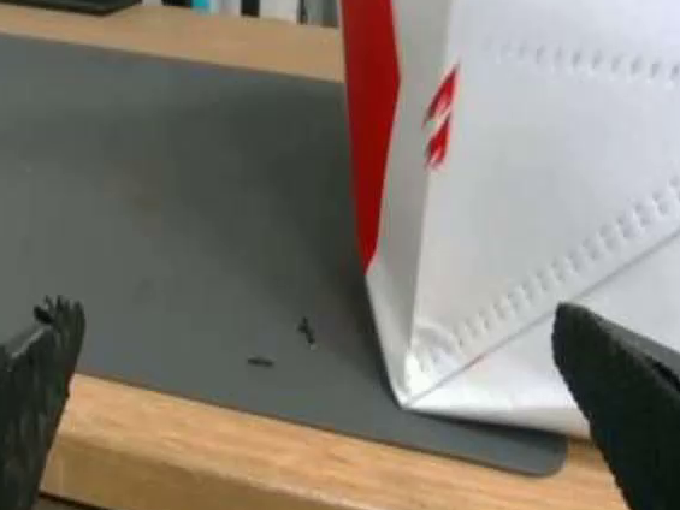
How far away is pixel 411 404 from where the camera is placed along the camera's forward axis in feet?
0.844

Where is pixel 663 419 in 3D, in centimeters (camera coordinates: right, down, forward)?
(5.4, 2.1, 10.2)

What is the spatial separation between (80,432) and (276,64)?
16.84 inches

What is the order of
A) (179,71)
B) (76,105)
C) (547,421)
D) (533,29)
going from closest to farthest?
(533,29), (547,421), (76,105), (179,71)

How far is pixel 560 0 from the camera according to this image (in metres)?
0.203

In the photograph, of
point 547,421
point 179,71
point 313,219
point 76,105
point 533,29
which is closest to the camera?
point 533,29

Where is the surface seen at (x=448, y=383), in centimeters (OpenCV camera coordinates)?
(4.5, 4.1, 25.1)

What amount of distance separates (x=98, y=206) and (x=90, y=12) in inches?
17.33

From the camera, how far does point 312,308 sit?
0.304 m

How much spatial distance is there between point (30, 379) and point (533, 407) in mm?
201

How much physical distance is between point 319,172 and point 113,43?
316 mm

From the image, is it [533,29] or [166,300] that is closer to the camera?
[533,29]

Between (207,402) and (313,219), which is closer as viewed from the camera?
(207,402)

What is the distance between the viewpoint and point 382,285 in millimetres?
266

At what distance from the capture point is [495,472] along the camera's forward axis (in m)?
0.248

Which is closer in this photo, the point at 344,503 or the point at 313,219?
the point at 344,503

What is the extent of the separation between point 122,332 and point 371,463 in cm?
12.5

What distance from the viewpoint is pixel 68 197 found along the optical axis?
35.3 cm

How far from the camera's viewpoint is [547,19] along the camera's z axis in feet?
0.672

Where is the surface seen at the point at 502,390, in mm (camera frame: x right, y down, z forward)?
(67, 42, 248)

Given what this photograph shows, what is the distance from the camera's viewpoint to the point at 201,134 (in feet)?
1.486

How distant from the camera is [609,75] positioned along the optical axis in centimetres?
20.7

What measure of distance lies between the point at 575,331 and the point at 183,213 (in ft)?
0.894
